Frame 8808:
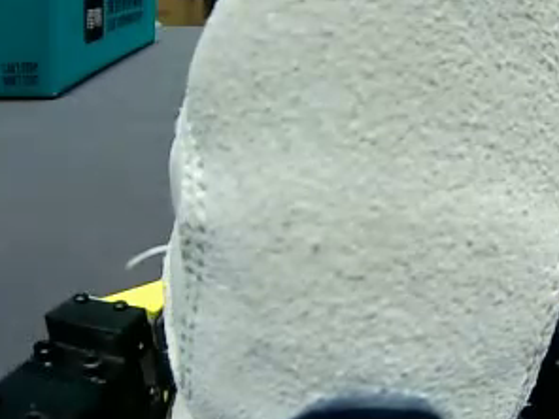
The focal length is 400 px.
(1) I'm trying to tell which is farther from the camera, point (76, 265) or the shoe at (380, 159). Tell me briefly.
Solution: Point (76, 265), I'd say.
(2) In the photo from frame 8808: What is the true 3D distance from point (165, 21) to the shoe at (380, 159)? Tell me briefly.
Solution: Just about 324.5 centimeters.
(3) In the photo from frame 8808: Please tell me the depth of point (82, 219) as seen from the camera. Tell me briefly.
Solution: 19.3 centimeters from the camera.
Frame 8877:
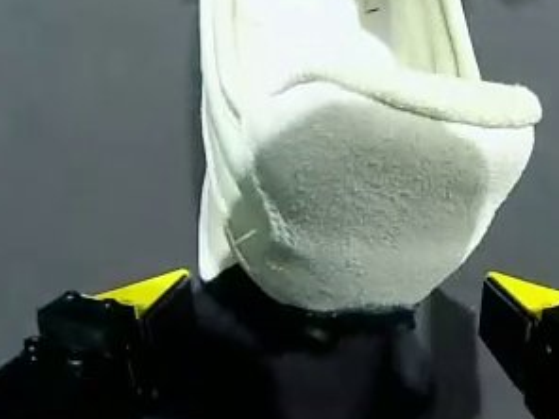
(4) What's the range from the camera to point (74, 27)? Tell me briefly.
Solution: Looks like 19.2 centimeters.
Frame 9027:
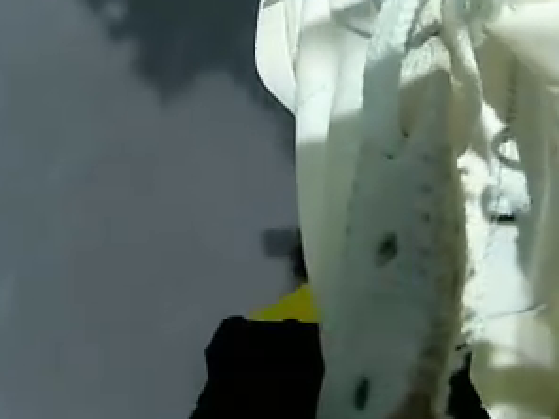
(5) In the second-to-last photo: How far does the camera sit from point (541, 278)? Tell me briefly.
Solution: Approximately 15.9 centimeters.
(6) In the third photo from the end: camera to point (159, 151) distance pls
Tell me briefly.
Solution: About 26.9 centimeters from the camera.
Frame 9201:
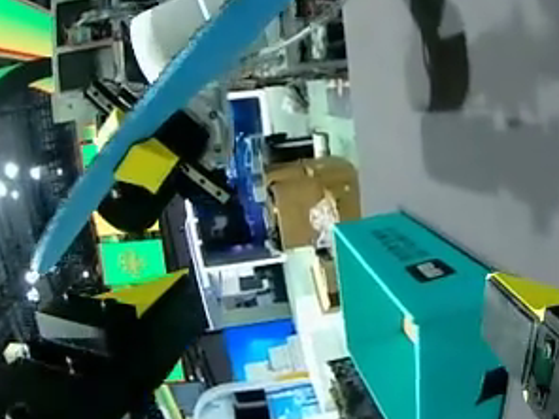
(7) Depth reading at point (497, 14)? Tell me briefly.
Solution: Close to 35.2 centimeters.
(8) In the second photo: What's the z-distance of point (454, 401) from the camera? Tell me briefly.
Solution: 14.4 centimeters or so.
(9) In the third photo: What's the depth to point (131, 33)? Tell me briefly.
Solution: 26.2 centimeters, roughly.
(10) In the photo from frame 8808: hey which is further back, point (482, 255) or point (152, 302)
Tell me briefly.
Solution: Point (152, 302), I'd say.
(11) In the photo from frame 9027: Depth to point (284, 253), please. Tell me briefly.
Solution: Maybe 23.9 centimeters.
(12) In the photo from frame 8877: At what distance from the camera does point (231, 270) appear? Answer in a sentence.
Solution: It's roughly 15.9 centimeters from the lens.
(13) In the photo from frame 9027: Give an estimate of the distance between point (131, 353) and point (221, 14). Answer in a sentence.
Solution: It's about 24.6 centimeters.
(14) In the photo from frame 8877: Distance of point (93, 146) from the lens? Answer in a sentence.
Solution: It's about 17.2 centimeters away.
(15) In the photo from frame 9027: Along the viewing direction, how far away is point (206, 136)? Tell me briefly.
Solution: Approximately 24.9 centimeters.
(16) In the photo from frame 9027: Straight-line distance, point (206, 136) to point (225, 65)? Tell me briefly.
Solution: Around 4.8 centimeters.
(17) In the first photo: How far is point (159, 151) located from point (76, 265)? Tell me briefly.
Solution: Roughly 12.4 centimeters.
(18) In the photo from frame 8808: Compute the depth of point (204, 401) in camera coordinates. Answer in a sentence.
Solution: It's roughly 5.7 centimeters from the lens.
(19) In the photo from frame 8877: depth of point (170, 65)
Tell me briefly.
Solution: About 18.6 centimeters from the camera.
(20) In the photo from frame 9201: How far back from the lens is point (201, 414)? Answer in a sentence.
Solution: I'd say 617.1 centimeters.
